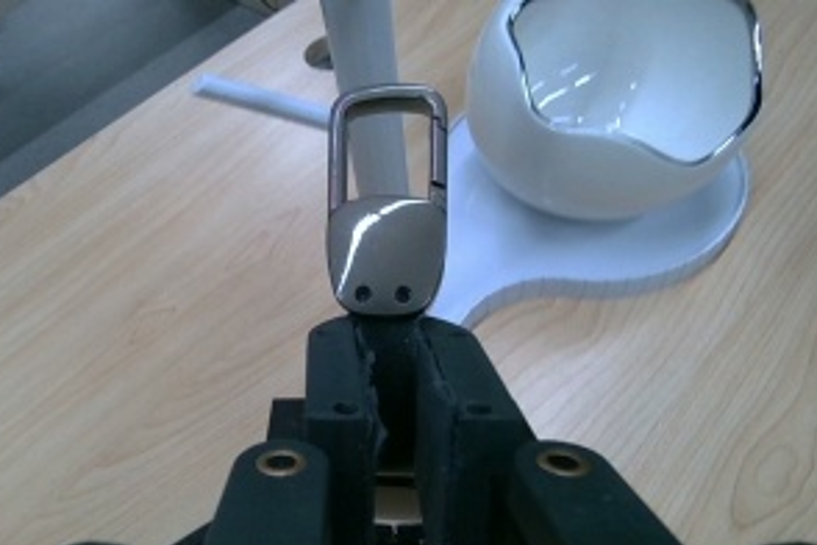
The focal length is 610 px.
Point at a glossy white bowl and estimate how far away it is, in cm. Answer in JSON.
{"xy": [629, 104], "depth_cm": 33.2}
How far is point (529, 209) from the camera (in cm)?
32.8
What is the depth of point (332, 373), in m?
0.09
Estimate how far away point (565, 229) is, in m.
0.32
